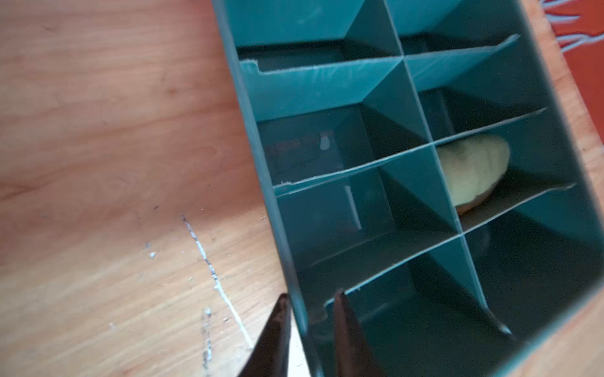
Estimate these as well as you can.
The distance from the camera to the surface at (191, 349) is 15.4 cm.
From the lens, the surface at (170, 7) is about 17.7 cm away.
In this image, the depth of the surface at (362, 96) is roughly 18.6 cm.
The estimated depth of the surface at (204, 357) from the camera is 15.5 cm.
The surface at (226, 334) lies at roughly 16.0 cm from the camera.
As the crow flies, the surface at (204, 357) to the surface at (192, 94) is 18.1 cm.
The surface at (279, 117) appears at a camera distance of 18.1 cm.
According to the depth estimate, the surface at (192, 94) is 17.4 cm from the camera.
